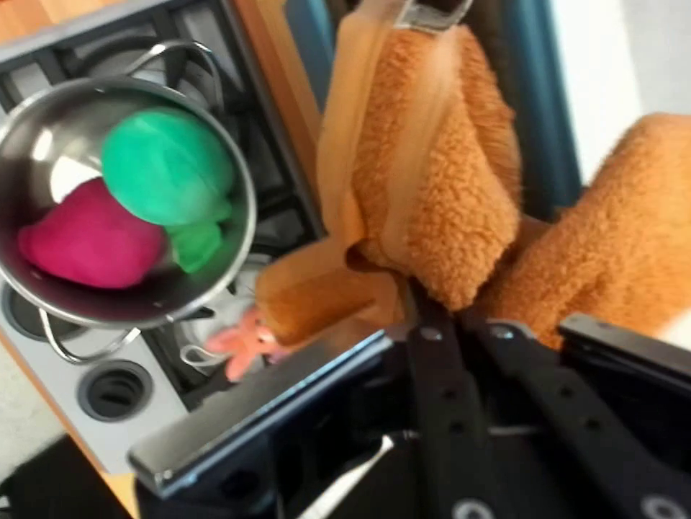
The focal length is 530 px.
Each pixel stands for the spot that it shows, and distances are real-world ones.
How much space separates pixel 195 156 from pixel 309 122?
0.118m

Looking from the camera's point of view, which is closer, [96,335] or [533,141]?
[533,141]

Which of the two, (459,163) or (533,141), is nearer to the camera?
(459,163)

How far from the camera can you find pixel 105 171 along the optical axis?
26.4 centimetres

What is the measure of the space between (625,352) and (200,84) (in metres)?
0.289

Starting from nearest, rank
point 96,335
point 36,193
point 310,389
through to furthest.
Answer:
point 310,389
point 36,193
point 96,335

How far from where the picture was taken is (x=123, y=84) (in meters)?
0.259

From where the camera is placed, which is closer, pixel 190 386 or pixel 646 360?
pixel 646 360

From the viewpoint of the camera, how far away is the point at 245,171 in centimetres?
27.5

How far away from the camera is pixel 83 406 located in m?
0.368

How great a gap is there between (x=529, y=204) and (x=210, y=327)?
22.5cm

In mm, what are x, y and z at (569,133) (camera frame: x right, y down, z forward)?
(109, -61, 254)

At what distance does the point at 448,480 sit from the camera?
0.073m

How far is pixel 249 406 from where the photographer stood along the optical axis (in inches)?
3.85

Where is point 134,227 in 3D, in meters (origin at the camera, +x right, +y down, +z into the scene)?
(-0.113, -0.017, 0.286)

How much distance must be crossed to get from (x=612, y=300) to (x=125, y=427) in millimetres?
348

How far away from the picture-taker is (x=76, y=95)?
0.844 ft

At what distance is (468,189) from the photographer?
0.445 feet

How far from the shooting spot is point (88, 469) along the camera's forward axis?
880 mm

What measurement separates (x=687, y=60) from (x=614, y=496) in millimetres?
1351

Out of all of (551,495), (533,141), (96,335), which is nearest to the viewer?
(551,495)

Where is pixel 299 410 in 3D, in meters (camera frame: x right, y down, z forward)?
(-0.009, 0.028, 0.099)

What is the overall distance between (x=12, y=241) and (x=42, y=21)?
137 millimetres
